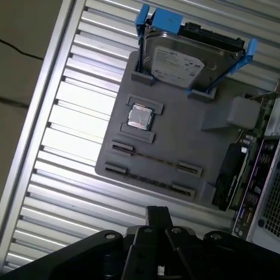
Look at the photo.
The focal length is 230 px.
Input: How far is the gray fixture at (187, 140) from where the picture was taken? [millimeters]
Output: 368 millimeters
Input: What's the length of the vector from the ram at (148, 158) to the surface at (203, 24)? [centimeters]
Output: 23.6 centimeters
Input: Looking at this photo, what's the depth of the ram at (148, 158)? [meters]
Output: 0.365 meters
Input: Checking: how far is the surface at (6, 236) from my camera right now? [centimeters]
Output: 37.4 centimeters
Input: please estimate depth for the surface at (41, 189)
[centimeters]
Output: 37.5 centimeters
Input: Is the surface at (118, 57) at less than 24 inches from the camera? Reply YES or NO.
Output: YES
